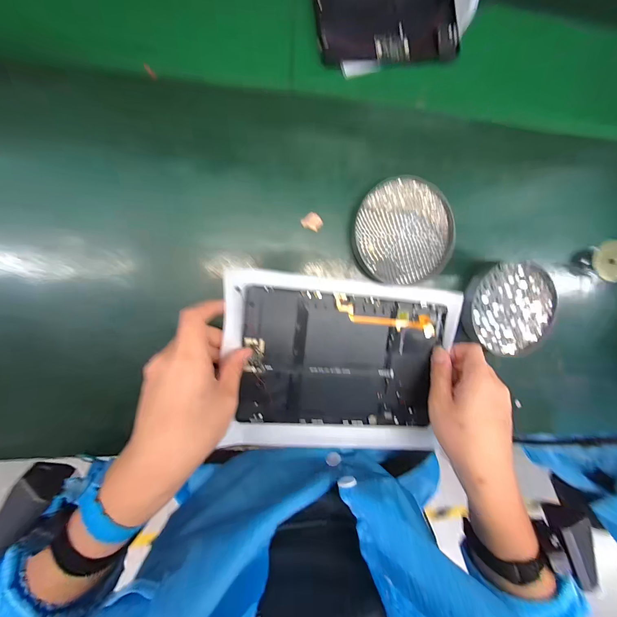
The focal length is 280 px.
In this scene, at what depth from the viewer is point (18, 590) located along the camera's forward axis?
0.707 feet

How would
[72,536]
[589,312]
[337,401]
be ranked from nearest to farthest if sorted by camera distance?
[72,536] < [337,401] < [589,312]

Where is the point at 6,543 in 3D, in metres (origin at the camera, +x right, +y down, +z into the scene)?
(-0.230, 0.179, 0.216)

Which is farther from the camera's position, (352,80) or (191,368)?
(352,80)

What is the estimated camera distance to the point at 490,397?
288mm

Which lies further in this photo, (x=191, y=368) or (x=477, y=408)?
(x=477, y=408)

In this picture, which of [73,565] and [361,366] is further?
[361,366]

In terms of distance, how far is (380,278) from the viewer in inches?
12.94

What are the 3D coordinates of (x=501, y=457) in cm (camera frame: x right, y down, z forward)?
(18.7, 14.4, 27.6)

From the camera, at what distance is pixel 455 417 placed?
0.287 metres

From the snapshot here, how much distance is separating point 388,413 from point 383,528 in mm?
116

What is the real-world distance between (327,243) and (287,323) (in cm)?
10.1

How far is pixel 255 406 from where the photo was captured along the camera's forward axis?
0.324 m

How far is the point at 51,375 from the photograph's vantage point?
0.405 metres

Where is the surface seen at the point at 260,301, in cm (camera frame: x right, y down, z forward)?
(-5.3, -0.8, 31.3)

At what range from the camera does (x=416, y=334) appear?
345 mm

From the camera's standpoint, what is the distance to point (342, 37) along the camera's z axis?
0.983 feet

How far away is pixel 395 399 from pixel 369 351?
0.232 ft

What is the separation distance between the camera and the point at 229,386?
262 millimetres

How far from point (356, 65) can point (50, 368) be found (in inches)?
21.60

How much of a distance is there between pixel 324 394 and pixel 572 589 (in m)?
0.300

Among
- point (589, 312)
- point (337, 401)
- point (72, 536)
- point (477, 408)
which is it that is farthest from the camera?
point (589, 312)
